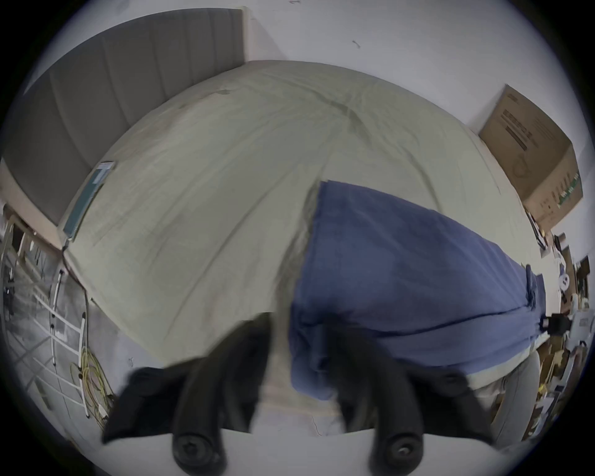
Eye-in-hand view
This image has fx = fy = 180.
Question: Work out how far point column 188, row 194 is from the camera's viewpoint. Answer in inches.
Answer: Estimated at 6.4in.

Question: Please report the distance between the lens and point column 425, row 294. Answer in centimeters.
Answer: It's about 13.5cm away.

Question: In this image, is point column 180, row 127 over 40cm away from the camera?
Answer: Nope.

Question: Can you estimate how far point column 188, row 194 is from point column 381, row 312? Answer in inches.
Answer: Straight line: 8.7in.

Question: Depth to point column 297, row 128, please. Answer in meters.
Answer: It's 0.228m away.

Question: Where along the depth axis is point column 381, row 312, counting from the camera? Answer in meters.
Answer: It's roughly 0.131m from the lens.

